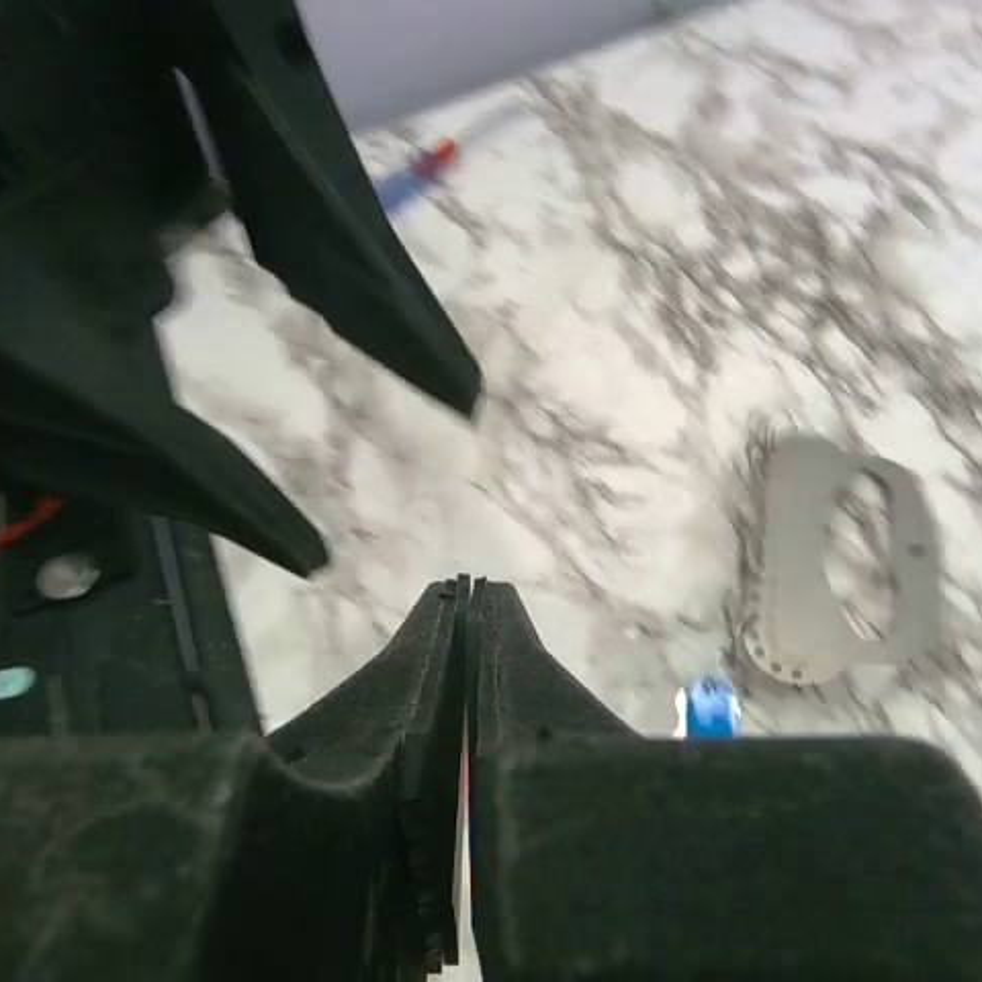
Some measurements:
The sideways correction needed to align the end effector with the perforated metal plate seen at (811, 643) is 14 cm right.
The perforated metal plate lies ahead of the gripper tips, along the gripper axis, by 10 cm.
